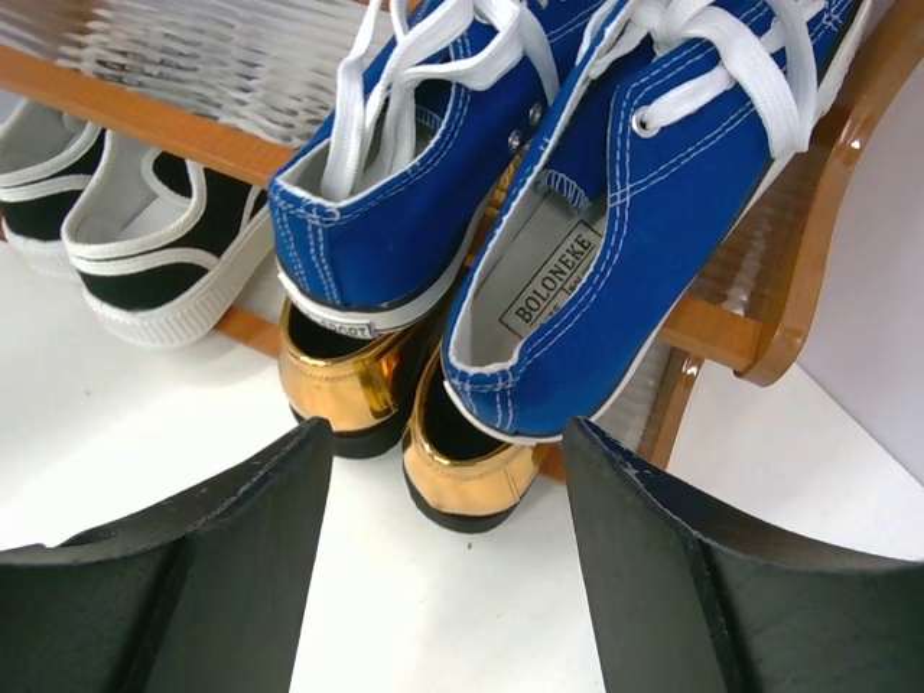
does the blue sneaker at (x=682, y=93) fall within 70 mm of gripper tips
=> nope
